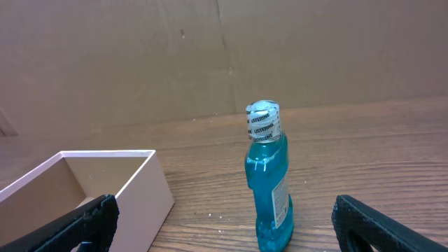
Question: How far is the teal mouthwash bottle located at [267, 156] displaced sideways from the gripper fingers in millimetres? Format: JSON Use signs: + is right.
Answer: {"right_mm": 40}

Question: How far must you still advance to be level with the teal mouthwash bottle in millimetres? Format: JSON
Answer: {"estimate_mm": 105}

